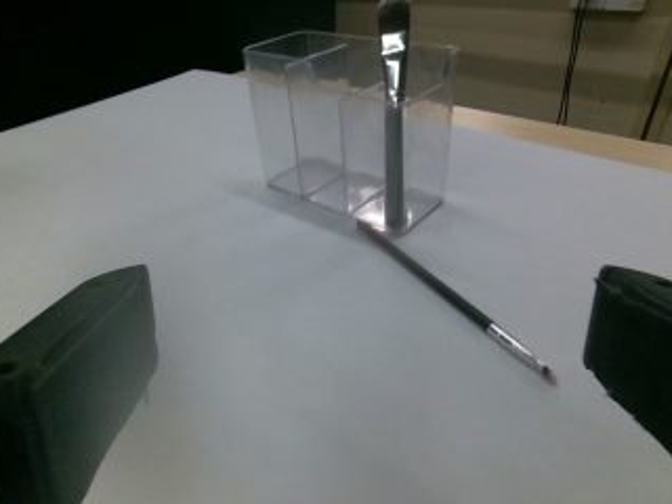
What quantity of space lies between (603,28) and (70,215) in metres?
1.35

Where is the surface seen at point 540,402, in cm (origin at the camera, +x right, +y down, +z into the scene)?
(8.3, 6.1, 18.6)

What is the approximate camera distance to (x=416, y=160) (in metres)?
0.26

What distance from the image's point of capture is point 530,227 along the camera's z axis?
28.4 centimetres

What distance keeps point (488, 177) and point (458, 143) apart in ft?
0.20

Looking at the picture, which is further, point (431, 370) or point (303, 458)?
point (431, 370)

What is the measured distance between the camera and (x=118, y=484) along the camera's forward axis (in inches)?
6.69

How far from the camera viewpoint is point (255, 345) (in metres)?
0.22

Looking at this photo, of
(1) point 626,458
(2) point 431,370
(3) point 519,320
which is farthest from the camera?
(3) point 519,320

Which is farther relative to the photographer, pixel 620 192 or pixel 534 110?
pixel 534 110

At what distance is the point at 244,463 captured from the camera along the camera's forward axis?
0.17 m

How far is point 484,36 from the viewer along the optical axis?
1.37m

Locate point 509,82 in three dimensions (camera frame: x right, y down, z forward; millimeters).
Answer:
(531, -518, 1398)

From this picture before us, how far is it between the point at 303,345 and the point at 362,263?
0.07 m

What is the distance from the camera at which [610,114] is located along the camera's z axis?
4.190ft

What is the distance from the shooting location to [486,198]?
12.38 inches

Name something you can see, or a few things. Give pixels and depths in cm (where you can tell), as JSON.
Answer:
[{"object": "clear plastic holder", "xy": [347, 131]}, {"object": "thin dark brush", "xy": [456, 301], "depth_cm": 23.3}]

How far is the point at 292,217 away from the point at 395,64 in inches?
4.62
